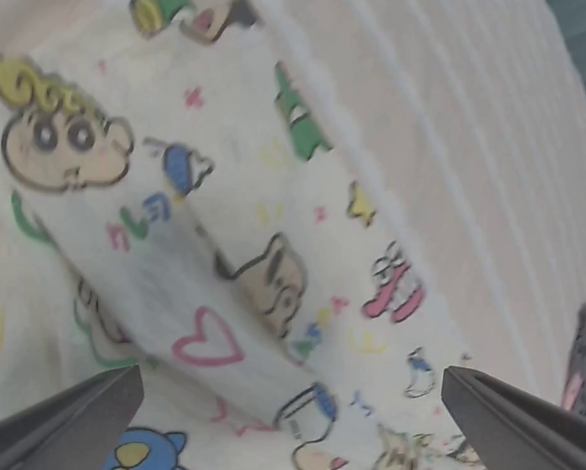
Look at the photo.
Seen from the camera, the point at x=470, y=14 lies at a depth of 31 cm.
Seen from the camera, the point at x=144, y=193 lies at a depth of 11 cm.
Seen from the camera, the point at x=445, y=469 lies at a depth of 18 cm.
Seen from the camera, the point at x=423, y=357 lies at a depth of 20 cm.
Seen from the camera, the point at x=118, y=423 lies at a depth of 8 cm.
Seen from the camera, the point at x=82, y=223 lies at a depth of 10 cm.
